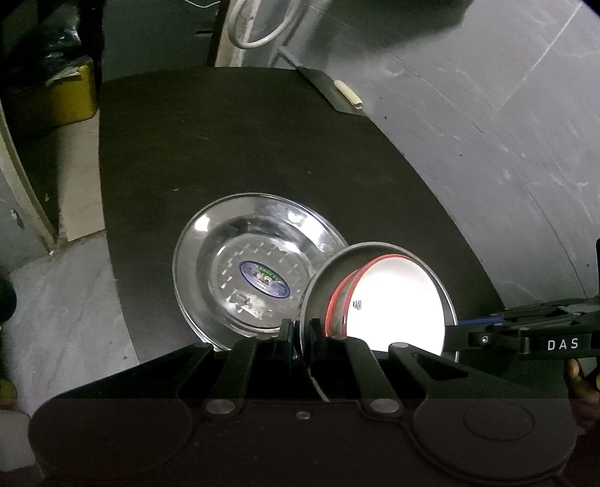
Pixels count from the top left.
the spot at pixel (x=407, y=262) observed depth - 0.172 meters.
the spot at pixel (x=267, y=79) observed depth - 0.457 meters.
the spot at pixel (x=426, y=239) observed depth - 0.382 meters.
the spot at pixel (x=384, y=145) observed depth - 0.470 meters.
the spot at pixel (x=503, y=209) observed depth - 0.354 meters.
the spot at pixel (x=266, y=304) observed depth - 0.244 meters.
